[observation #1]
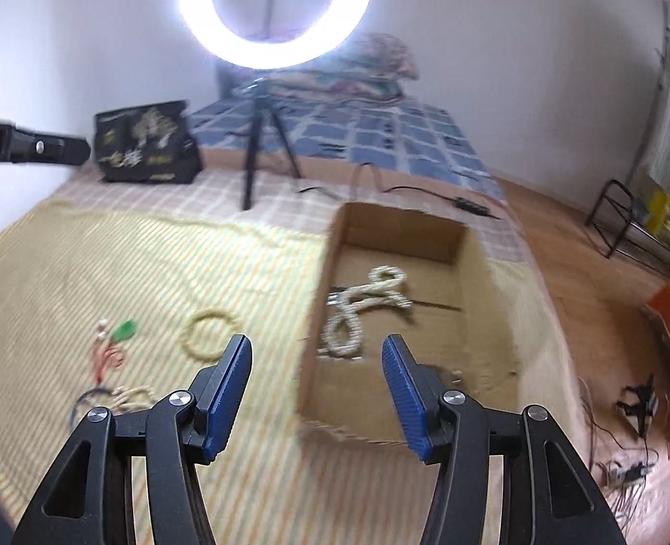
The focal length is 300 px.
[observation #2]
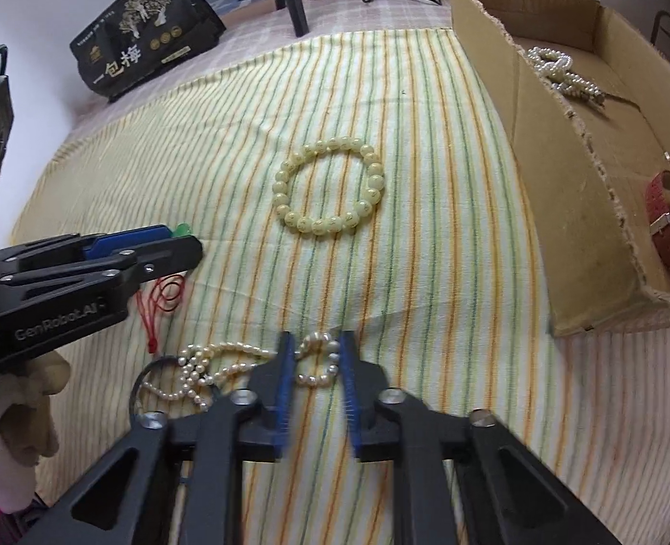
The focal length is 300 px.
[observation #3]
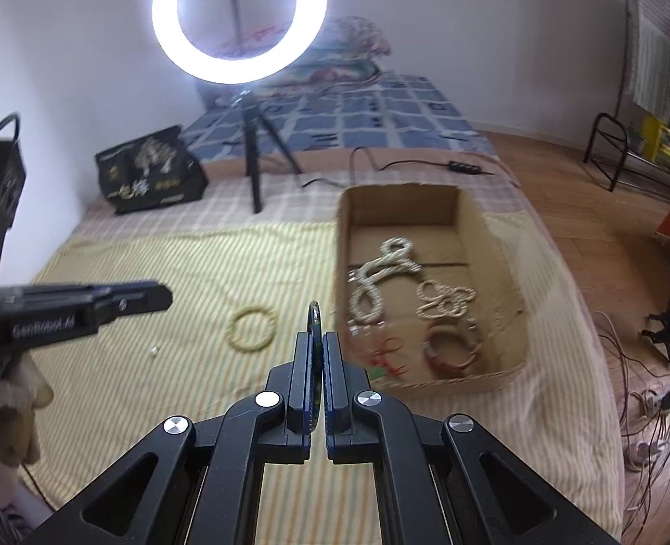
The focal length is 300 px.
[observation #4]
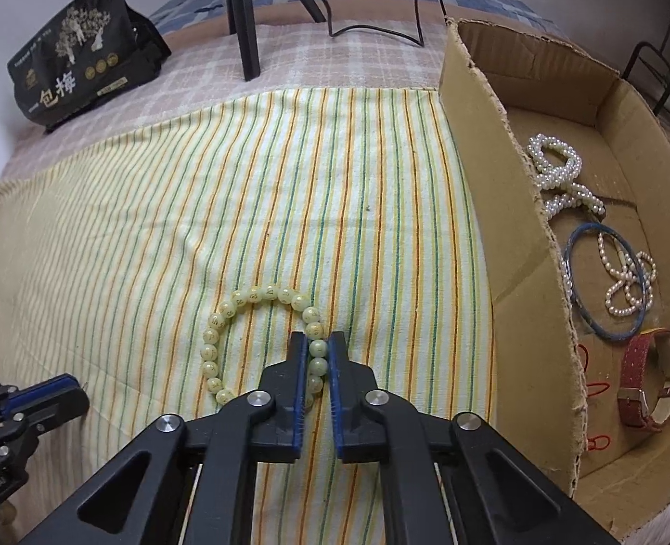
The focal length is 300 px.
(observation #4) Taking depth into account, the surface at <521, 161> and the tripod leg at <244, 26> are 0.248 m apart.
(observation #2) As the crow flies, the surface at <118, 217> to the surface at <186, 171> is 0.076 m.
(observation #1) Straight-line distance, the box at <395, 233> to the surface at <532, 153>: 1.647 m.
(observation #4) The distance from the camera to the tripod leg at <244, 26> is 0.182 m.
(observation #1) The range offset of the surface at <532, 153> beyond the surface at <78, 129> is 0.946 m.
